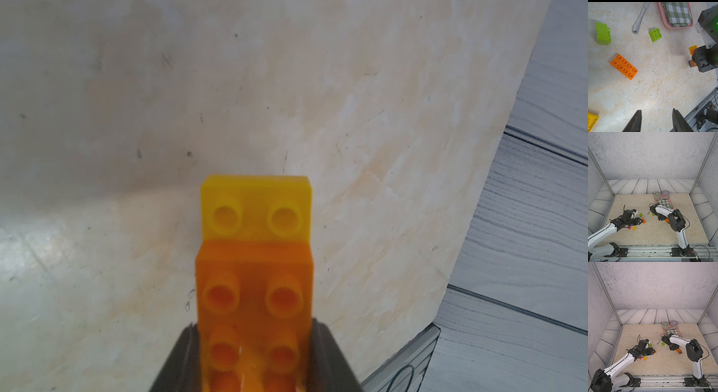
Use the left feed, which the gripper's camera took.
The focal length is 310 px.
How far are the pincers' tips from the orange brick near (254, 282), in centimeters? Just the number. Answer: 2.4
